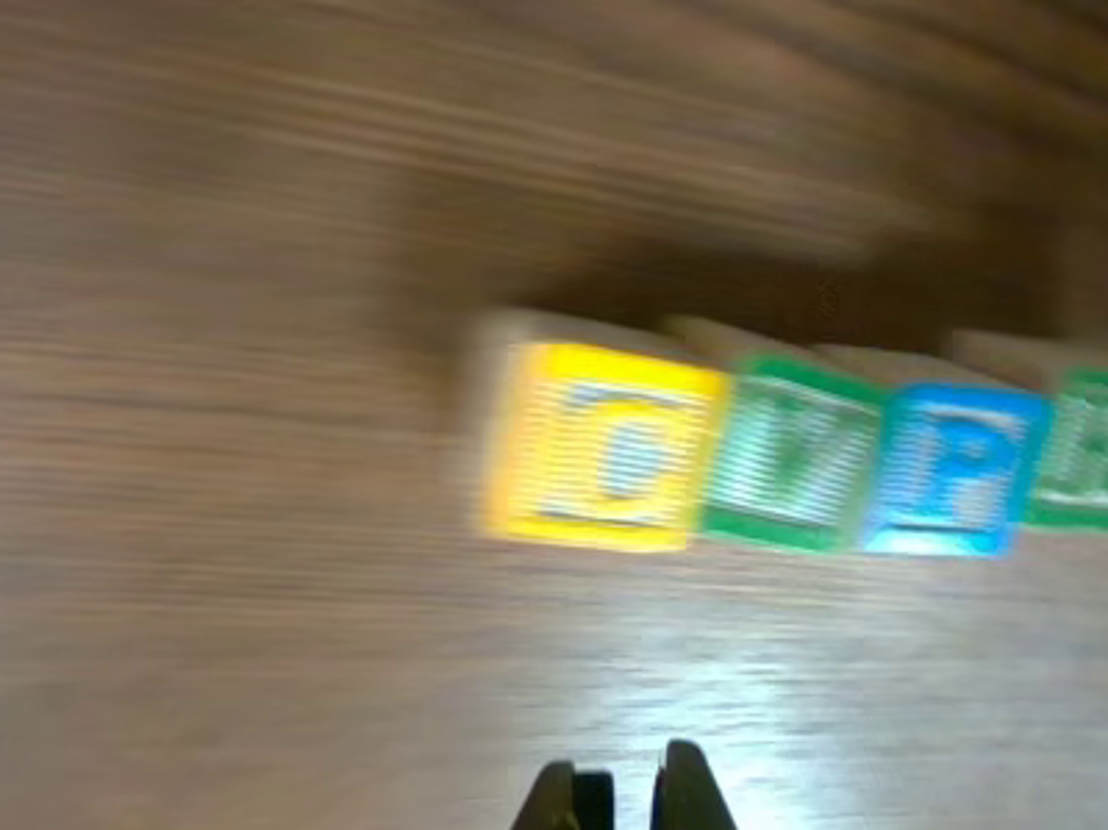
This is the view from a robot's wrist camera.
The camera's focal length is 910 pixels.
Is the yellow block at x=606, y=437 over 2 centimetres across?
Yes.
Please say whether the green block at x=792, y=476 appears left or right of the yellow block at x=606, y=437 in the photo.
Right.
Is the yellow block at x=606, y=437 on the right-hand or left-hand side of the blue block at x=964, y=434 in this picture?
Left.
